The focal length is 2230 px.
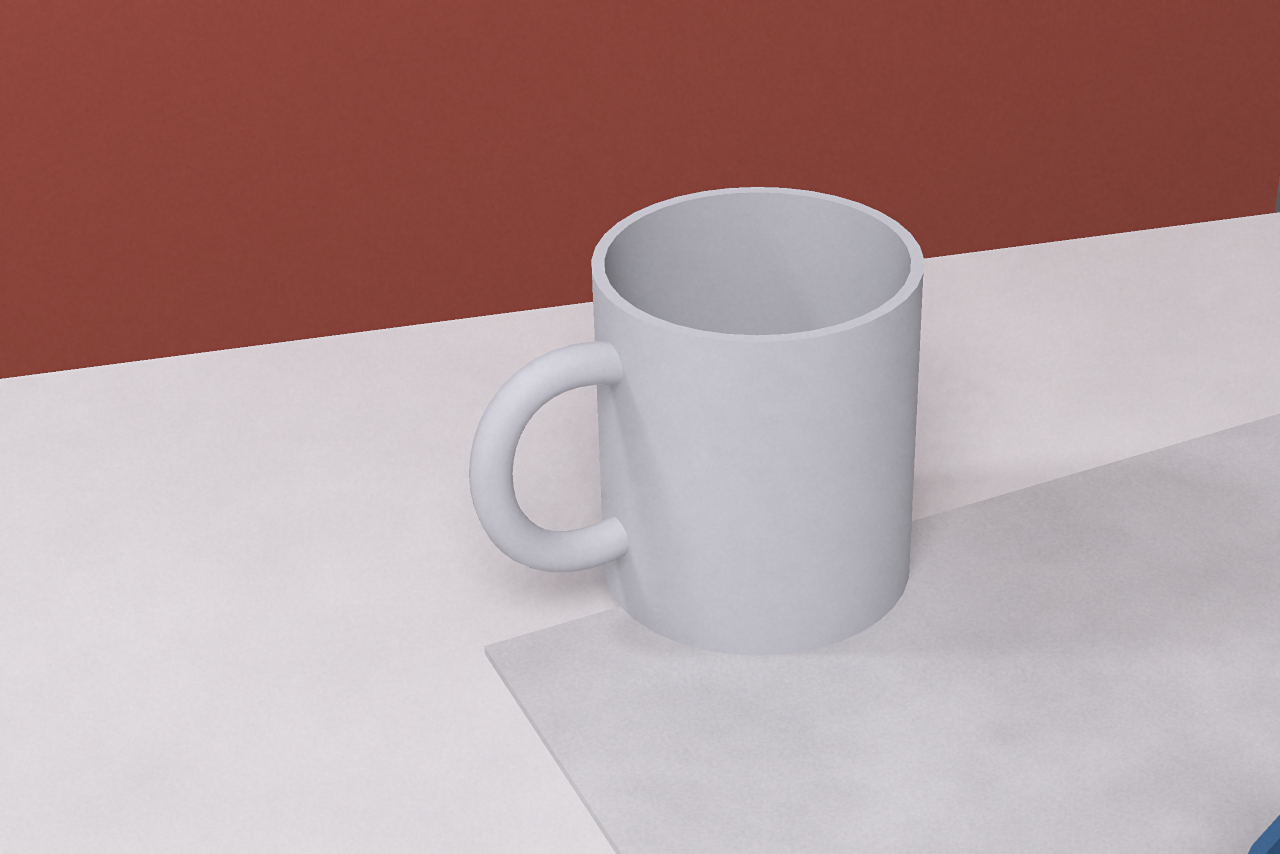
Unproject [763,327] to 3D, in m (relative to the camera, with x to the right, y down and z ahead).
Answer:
(0.031, -0.025, 0.569)

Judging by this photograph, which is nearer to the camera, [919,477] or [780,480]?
[780,480]

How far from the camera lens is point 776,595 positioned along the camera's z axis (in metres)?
0.523

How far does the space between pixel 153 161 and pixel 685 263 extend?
375mm

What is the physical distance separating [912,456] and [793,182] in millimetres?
414

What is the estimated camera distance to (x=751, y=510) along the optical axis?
51.0 cm

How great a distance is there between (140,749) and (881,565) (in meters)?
0.178

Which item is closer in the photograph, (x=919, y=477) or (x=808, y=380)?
(x=808, y=380)

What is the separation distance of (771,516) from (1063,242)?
24.2 cm

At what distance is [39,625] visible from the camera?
0.553 meters

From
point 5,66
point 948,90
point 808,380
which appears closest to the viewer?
point 808,380

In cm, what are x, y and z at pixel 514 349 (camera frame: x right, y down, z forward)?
(-3.7, -2.3, 66.4)

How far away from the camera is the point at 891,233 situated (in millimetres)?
531

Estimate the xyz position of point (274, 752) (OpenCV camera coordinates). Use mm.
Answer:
(-83, 74, 510)

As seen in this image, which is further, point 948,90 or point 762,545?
point 948,90

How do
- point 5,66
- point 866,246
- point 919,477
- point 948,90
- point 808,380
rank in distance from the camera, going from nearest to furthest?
point 808,380, point 866,246, point 919,477, point 5,66, point 948,90

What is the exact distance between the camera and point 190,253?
35.05 inches

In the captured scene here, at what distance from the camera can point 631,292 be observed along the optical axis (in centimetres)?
54.6

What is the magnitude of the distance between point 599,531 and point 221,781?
10.5 cm

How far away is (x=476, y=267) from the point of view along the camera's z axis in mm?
922

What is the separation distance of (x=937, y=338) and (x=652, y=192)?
0.281m

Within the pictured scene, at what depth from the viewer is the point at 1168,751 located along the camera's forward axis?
0.499m

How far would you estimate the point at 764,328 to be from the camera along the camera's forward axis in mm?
569
